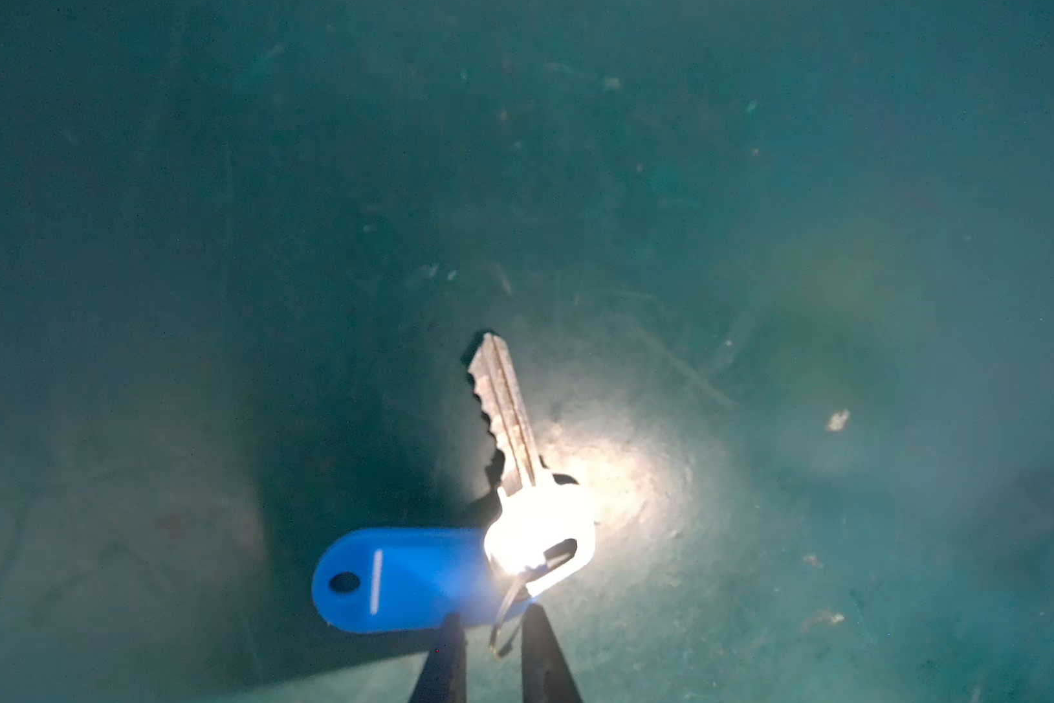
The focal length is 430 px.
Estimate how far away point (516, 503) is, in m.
0.086
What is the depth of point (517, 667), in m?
0.103
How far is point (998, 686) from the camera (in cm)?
16.0
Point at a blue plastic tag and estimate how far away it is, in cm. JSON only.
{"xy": [391, 581], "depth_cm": 8.3}
